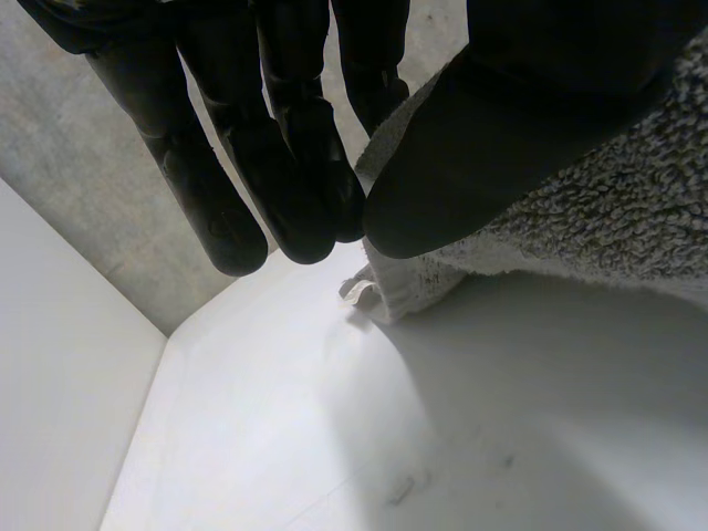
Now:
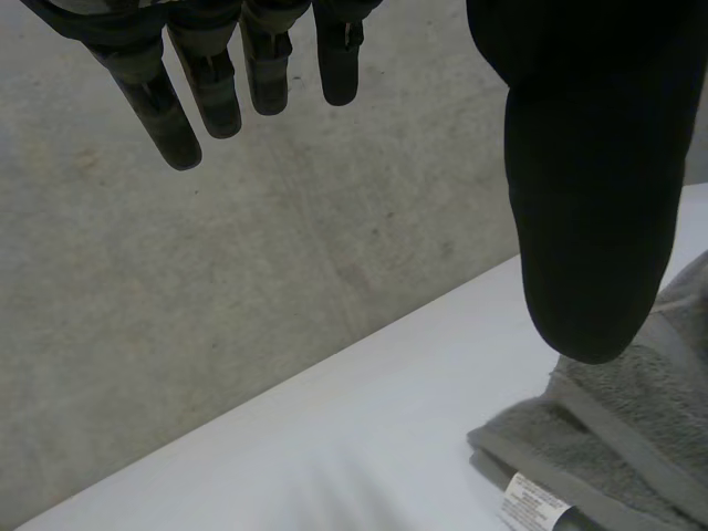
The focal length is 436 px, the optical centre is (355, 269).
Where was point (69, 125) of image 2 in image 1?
out of view
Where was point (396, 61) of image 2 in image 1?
out of view
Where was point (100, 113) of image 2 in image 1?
out of view
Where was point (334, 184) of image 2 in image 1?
out of view
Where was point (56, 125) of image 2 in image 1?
out of view
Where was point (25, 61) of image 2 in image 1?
out of view
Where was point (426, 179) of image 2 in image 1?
out of view
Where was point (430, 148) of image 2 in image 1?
out of view
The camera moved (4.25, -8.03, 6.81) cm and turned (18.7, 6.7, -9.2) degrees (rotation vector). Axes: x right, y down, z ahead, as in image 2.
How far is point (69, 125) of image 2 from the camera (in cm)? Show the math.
Match in image 1: out of view, so can't triangulate
Depth by eye ≈ 58.1 cm
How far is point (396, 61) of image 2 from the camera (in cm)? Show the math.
Match in image 1: out of view, so can't triangulate
Depth by eye ≈ 73.2 cm
